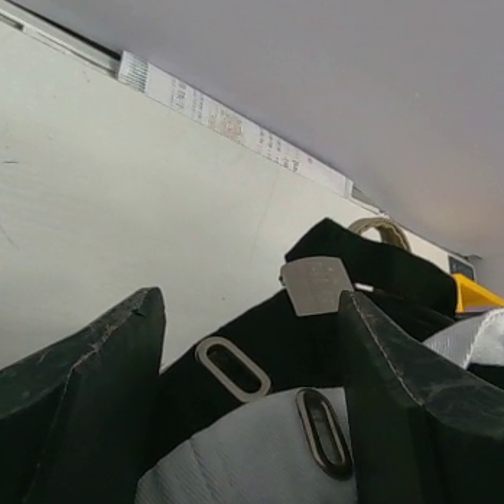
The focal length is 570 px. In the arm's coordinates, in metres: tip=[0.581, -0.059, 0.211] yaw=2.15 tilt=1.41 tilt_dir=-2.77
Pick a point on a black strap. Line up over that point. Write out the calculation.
Black strap: at (253, 353)
Spot straight below the gripper: (238, 305)
Offset right in the picture ≈ 0.001 m
Offset up in the picture ≈ -0.013 m
Picture right, in the arm's axes = (cos(yaw), sin(yaw)) = (cos(2.15), sin(2.15)) = (-0.547, 0.837)
Picture up, in the arm's axes = (-sin(yaw), cos(yaw)) = (-0.837, -0.547)
Move = offset right × picture right + offset up × picture up = 0.001 × (-0.547, 0.837) + (-0.013) × (-0.837, -0.547) = (0.010, 0.008) m
Goal = tip + move = (0.581, -0.059) + (0.010, 0.008) = (0.591, -0.051) m
Length of the move = √(0.010² + 0.008²) = 0.013 m
Lined up before moving (within 0.02 m)? 0.013 < 0.02, so yes
